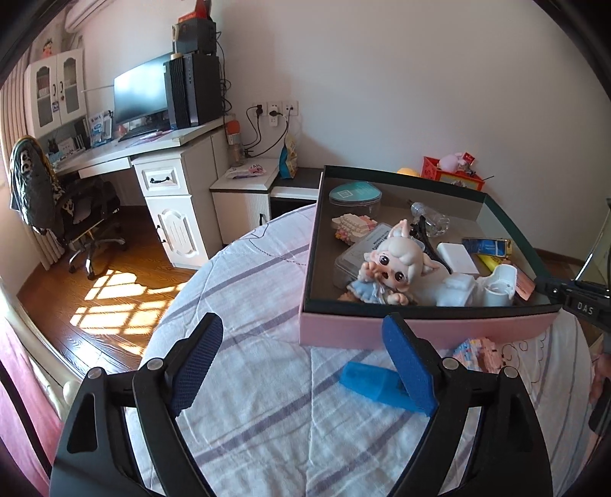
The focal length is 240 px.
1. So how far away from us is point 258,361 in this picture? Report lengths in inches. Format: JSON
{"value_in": 6.5}
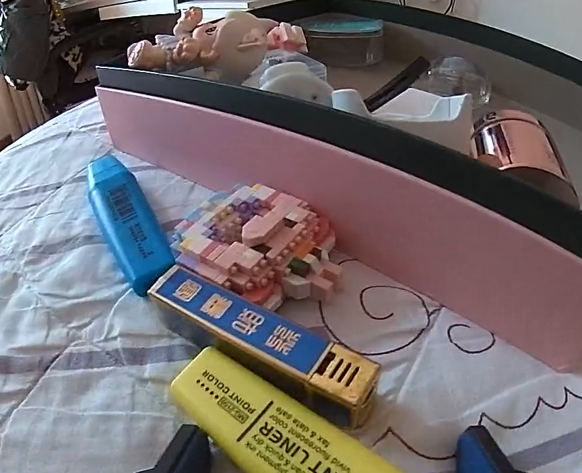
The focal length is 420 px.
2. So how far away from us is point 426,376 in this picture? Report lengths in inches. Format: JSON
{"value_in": 4.7}
